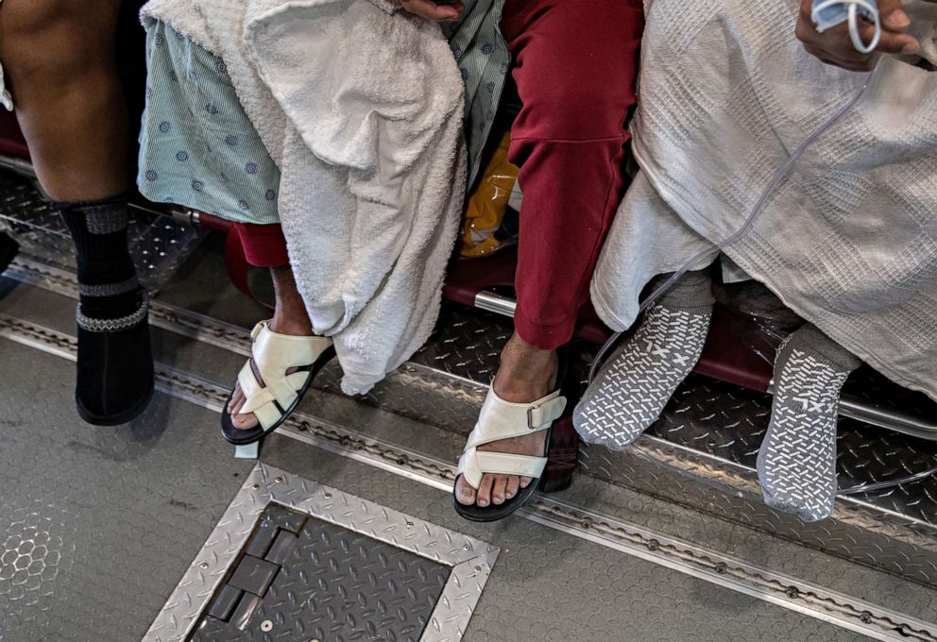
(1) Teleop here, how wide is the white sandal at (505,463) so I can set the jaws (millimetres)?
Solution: About 113 millimetres, judging by the image.
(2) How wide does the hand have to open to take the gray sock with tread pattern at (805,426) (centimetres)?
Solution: 8.7 centimetres
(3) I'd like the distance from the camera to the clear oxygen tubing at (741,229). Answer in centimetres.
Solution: I'd estimate 163.2 centimetres.
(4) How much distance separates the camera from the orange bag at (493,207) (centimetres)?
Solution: Maybe 179.2 centimetres.
